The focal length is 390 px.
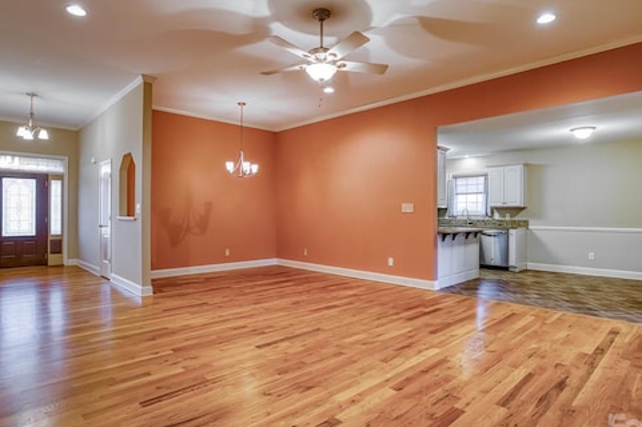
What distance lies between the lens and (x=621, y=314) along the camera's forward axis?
4.49 meters

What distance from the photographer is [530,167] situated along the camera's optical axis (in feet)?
27.8

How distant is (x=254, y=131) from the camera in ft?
26.8

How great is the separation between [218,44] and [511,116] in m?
3.72

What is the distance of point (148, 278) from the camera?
17.5ft

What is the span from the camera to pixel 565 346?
3.41 m

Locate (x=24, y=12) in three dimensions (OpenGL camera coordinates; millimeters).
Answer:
(-2675, 1814, -3449)

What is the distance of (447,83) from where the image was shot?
213 inches

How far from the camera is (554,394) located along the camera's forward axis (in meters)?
2.53

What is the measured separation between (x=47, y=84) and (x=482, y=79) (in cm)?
606

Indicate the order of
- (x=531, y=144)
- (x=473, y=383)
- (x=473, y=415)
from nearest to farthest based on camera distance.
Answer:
1. (x=473, y=415)
2. (x=473, y=383)
3. (x=531, y=144)

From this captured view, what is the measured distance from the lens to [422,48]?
423 centimetres

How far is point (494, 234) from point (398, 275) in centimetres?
307

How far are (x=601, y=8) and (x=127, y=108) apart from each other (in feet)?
19.2

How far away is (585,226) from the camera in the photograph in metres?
7.66

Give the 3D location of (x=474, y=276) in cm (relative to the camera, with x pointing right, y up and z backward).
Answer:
(270, -111, -684)

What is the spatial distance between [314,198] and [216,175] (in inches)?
77.2

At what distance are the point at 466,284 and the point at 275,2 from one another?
197 inches

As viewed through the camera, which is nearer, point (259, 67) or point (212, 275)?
point (259, 67)

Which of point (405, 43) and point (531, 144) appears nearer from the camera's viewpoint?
point (405, 43)

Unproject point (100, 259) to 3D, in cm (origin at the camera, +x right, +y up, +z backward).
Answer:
(-394, -82, -690)

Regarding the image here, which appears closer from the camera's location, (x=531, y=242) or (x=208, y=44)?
(x=208, y=44)

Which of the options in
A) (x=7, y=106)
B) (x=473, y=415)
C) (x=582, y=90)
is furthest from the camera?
(x=7, y=106)
